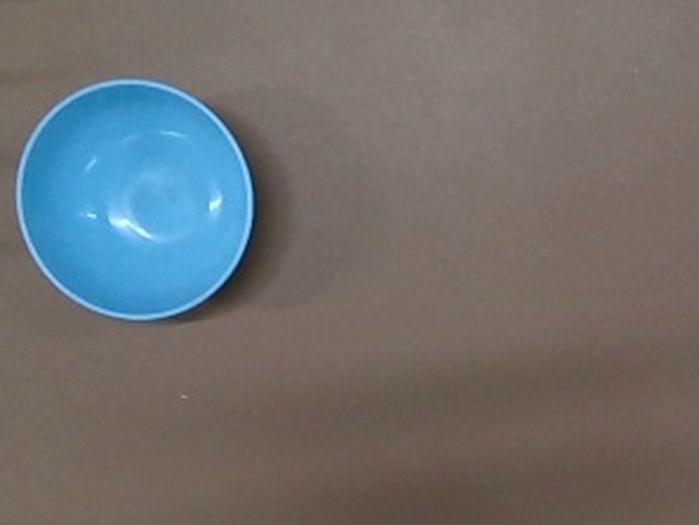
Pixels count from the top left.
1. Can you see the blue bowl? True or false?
True.
